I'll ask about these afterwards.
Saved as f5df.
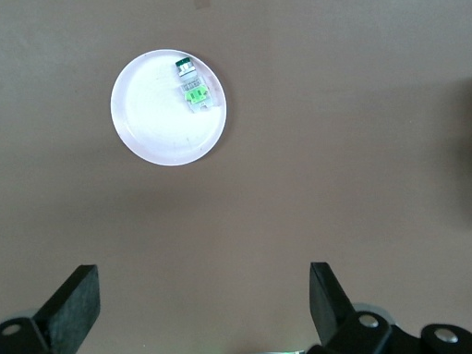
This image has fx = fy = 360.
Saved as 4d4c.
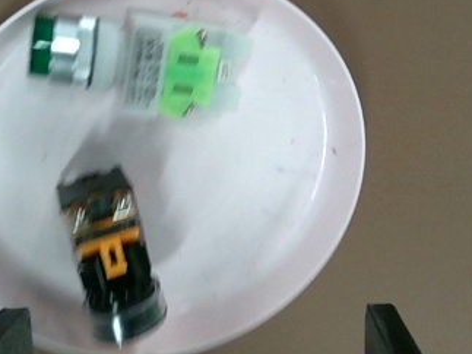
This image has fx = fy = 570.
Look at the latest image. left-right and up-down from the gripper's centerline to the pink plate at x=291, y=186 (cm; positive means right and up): +3.6, +1.2
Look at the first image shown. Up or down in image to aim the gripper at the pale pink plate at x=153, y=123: up
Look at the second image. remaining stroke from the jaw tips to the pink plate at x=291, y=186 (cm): 11.6
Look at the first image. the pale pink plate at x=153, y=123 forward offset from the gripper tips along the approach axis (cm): 42.9
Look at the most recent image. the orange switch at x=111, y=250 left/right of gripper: left
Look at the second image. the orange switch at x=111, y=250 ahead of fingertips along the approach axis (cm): 6.1
